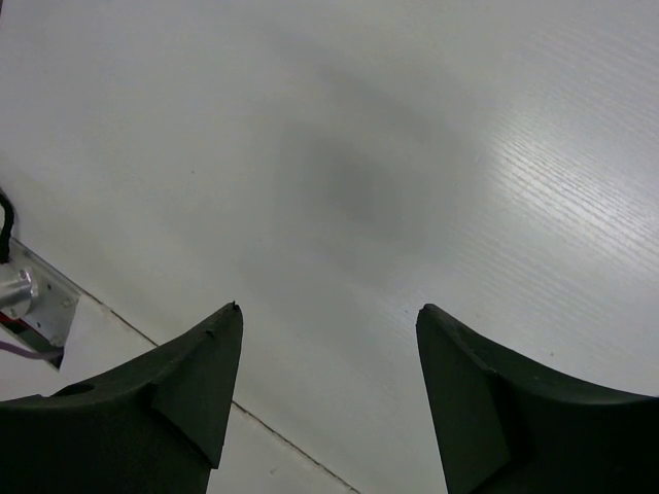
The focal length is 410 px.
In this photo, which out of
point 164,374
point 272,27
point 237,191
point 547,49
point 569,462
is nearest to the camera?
point 569,462

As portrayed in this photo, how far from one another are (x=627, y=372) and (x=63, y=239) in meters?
0.554

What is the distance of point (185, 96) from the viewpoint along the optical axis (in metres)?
0.357

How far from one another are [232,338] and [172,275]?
1.017 ft

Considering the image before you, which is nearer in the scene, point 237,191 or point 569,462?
point 569,462

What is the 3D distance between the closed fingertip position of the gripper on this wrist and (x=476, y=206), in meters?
0.200

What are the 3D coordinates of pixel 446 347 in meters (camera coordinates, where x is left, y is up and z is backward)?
(-0.030, -0.026, -0.111)

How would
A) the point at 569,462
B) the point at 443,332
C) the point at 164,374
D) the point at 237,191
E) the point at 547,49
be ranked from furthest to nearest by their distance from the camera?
the point at 237,191
the point at 547,49
the point at 443,332
the point at 164,374
the point at 569,462

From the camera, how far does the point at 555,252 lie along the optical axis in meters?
0.298

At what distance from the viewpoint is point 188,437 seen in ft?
0.303

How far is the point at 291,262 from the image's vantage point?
0.367 metres

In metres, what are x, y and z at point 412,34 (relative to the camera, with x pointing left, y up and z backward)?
(-0.054, 0.157, -0.290)

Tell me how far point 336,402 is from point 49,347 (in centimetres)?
36.8

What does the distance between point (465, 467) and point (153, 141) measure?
38.1 centimetres

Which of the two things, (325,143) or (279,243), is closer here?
(325,143)

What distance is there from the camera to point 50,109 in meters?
0.406

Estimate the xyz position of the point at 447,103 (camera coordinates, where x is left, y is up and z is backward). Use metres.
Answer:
(-0.081, 0.108, -0.295)

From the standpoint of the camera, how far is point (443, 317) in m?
0.127

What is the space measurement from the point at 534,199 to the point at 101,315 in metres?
0.453

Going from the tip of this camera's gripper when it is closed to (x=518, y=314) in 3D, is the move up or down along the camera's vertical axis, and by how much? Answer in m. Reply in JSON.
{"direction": "down", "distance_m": 0.028}

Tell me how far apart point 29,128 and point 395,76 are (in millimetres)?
386

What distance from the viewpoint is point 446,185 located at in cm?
31.0

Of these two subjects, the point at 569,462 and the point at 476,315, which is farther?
the point at 476,315

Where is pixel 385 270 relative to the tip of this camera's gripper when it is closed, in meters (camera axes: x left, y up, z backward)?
(-0.044, 0.006, -0.193)

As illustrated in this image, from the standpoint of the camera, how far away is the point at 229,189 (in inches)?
14.45

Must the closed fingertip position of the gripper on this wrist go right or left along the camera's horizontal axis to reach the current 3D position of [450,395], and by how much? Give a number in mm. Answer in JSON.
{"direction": "right", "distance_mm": 33}

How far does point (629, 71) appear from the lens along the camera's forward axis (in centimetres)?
25.7
